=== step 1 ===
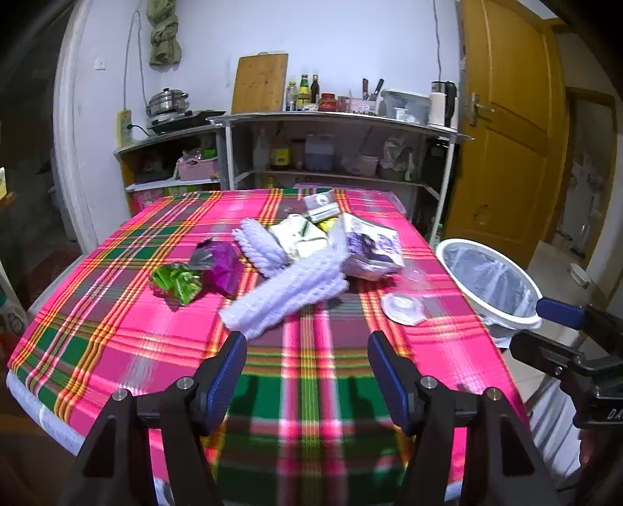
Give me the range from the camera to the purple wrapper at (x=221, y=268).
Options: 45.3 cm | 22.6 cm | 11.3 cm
22.6 cm
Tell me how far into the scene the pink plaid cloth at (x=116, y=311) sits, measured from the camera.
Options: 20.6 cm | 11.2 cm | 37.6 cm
20.6 cm
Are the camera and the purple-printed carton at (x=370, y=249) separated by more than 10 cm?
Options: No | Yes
Yes
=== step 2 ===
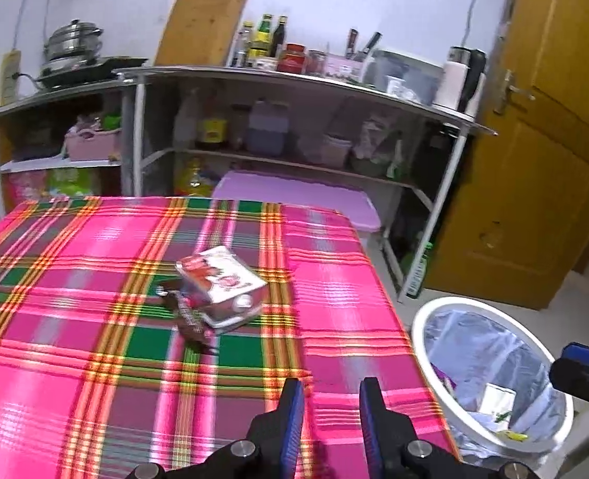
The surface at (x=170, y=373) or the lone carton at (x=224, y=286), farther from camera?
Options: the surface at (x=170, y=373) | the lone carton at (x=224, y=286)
the lone carton at (x=224, y=286)
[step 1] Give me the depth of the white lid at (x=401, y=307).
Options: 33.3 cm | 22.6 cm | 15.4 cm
22.6 cm
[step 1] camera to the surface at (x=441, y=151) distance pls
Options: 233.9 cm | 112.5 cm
112.5 cm
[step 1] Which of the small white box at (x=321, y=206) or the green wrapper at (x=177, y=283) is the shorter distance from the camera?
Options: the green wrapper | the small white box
the green wrapper
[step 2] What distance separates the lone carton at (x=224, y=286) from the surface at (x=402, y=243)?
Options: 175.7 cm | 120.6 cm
120.6 cm
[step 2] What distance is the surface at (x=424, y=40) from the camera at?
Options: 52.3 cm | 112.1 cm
112.1 cm
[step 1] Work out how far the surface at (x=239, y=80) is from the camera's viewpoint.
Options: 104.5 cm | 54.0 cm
104.5 cm
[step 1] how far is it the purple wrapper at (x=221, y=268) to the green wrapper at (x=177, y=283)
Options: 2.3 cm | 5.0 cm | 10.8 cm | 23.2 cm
5.0 cm
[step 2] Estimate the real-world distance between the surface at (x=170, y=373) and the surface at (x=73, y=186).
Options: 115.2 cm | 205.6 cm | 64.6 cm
115.2 cm
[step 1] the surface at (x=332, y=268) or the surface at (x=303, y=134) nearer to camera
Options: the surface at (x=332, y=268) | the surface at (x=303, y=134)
the surface at (x=332, y=268)
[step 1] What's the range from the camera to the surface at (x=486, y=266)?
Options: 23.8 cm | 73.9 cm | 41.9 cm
41.9 cm
